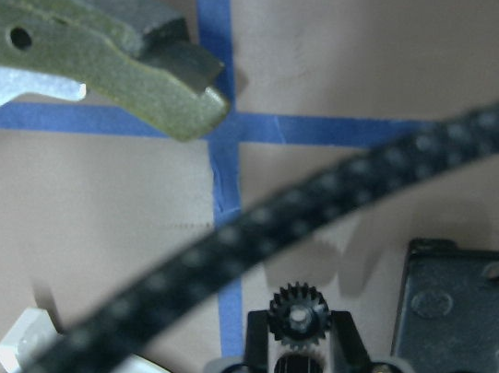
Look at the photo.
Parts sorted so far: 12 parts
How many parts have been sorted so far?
12 parts
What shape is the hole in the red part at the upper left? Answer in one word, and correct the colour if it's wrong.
Green
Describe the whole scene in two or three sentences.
Strips of blue tape cross on a light greyish-brown surface, and an olive-green part with a hole sits at the upper left. A blurry black cable-like strip runs diagonally across the view, close to the camera. At the bottom a small dark gear is between the gripper's fingers, with a black part to the right and a white part at the lower left.
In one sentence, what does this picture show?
A wrist or gripper camera looks down at a pale surface marked with crossing tape, with a small toothed gear at the gripper and a blurry dark cable crossing the view.
